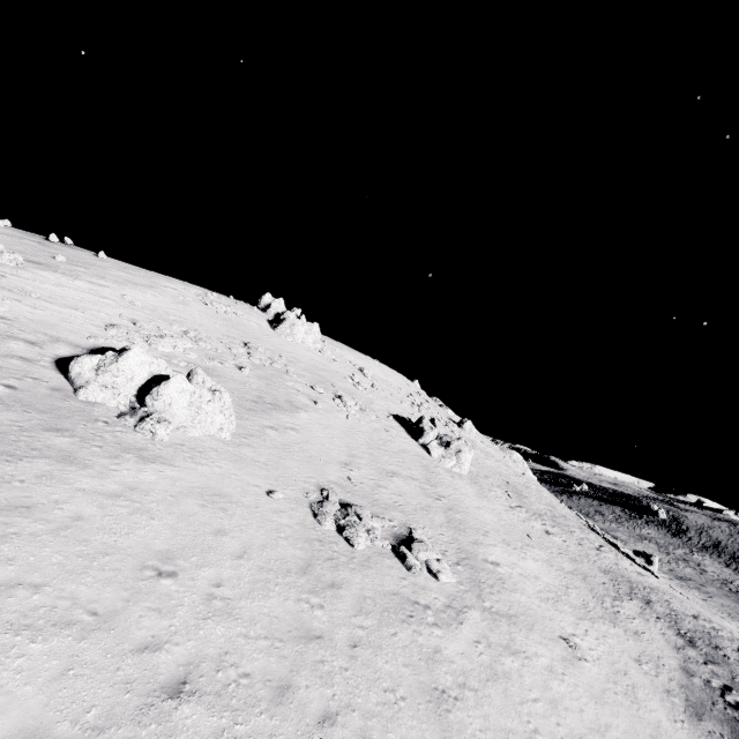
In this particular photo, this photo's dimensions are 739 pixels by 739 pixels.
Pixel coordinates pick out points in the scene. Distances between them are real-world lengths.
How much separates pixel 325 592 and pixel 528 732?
6943 mm

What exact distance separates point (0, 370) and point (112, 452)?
624 cm

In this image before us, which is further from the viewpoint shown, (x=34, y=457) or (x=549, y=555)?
(x=549, y=555)

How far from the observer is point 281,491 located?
16.1m

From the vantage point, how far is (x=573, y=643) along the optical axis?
53.0 feet

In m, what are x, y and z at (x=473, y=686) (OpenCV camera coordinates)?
(3.18, 9.64, 11.23)

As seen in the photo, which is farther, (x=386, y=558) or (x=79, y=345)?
(x=79, y=345)

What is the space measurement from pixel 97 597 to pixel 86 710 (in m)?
2.36

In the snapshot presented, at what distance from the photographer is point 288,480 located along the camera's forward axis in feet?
56.4

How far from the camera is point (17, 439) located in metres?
11.6

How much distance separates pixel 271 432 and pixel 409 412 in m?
25.7

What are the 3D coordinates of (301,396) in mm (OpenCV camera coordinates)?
(-5296, 2127, 28969)

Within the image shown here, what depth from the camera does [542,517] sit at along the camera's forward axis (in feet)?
111

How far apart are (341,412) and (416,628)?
1931cm

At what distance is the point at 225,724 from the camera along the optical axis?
7.18 metres

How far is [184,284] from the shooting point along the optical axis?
41.6m

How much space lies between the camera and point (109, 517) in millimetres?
10430

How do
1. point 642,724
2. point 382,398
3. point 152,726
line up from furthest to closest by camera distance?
point 382,398 → point 642,724 → point 152,726

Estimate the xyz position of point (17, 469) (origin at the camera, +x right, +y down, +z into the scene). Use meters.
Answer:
(-10.04, 2.85, 10.55)

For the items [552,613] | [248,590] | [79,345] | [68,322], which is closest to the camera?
[248,590]

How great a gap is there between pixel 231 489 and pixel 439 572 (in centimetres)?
938

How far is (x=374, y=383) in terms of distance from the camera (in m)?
45.8

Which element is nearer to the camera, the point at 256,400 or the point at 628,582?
the point at 256,400
